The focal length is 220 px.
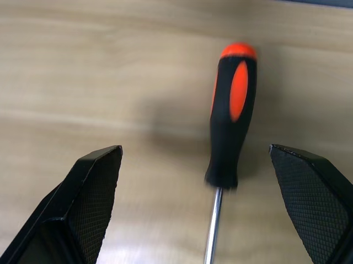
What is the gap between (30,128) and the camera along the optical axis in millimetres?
140

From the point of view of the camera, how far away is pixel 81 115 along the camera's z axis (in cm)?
14.1

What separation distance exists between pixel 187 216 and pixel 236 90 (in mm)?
79

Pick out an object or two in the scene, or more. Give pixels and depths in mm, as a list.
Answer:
- handle (231, 126): 123 mm

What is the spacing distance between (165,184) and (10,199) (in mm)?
97

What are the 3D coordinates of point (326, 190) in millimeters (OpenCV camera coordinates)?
(46, 17, 65)

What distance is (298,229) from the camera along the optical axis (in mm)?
80

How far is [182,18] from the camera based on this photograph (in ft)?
0.493

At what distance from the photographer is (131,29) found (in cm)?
15.1

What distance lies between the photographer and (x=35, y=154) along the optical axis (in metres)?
0.137

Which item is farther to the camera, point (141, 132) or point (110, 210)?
point (141, 132)

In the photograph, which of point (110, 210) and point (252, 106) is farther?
point (252, 106)

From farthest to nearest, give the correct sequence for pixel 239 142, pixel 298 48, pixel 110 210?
pixel 298 48 → pixel 239 142 → pixel 110 210

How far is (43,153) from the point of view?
13.7 cm

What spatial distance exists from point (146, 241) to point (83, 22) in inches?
6.00

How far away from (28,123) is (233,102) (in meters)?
0.130

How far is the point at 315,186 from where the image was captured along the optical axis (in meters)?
0.070

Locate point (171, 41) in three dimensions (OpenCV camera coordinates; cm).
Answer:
(-0.3, -6.3, 14.8)
